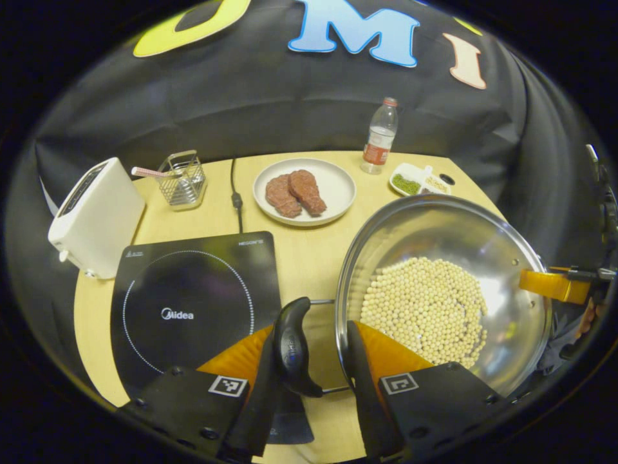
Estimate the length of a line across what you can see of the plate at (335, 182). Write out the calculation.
Actual size ≈ 21.5 cm
Edge pixels: (253, 192), (356, 192)
Size in pixels = 356 − 253 = 103 px
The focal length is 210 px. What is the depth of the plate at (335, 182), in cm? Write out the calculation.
Depth = focal length × actual size / size in pixels = 210 × 21.5 / 103 = 43.8 cm
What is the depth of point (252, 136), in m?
0.472
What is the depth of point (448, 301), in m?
0.182
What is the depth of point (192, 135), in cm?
40.8
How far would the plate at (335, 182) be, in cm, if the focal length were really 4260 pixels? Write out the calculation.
Depth = focal length × actual size / size in pixels = 4260 × 21.5 / 103 = 889.2 cm
